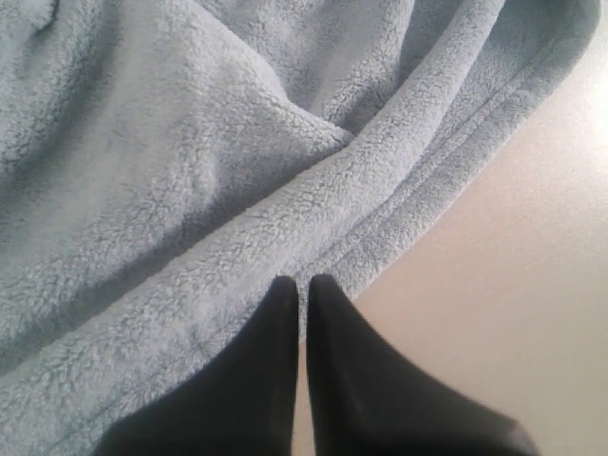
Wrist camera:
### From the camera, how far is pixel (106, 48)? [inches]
approximately 7.3 inches

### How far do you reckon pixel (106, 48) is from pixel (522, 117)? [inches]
approximately 8.1 inches

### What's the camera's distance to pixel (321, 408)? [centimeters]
approximately 8.8 centimeters

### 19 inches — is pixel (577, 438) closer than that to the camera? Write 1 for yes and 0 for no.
1

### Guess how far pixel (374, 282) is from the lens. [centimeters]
approximately 20.4 centimeters

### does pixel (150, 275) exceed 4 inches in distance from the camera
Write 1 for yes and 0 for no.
1

